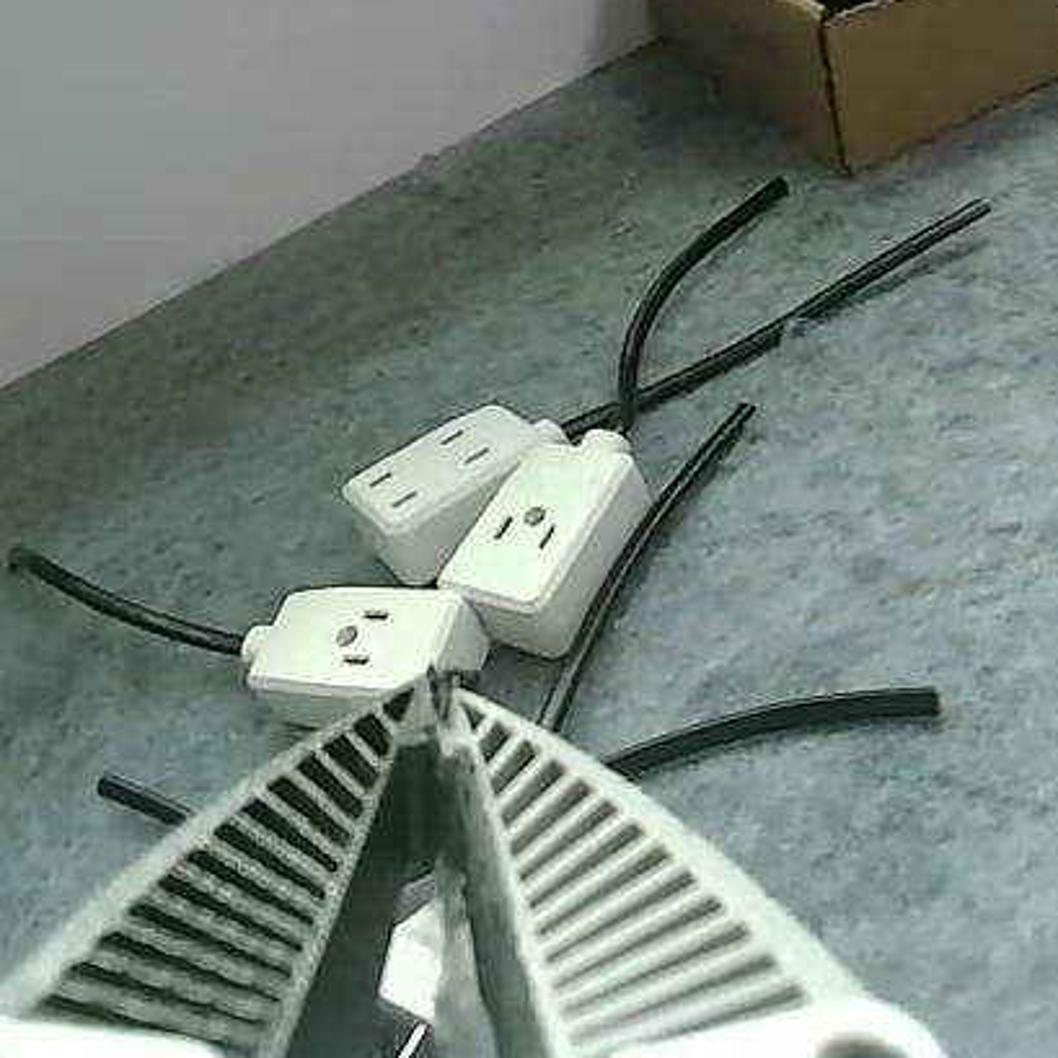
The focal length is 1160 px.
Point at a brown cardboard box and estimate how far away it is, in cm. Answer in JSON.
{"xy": [875, 78], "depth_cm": 32.9}
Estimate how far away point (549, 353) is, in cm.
33.9
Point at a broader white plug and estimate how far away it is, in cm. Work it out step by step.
Location: (334, 653)
Edge pixels: (250, 681), (464, 604)
Span in pixels = √((464 − 250)² + (681 − 604)²) = 227 px
Real span ≈ 5.2 cm
Distance = focal length × real span ÷ span in pixels = 1160 × 5.2 ÷ 227 = 26.6 cm
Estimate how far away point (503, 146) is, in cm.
44.3
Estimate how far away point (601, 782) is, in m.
0.100
